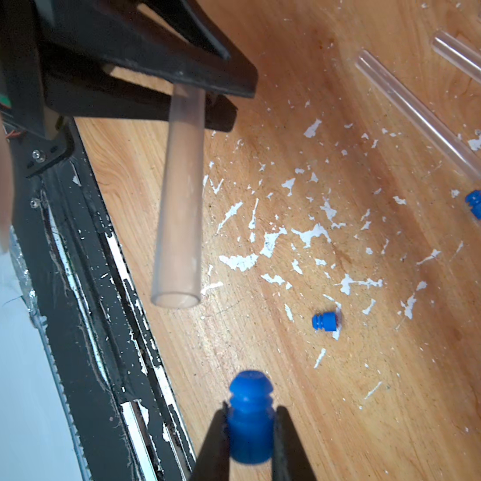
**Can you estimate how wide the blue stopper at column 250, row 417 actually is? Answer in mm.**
14 mm

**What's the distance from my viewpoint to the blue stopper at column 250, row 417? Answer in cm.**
8.6 cm

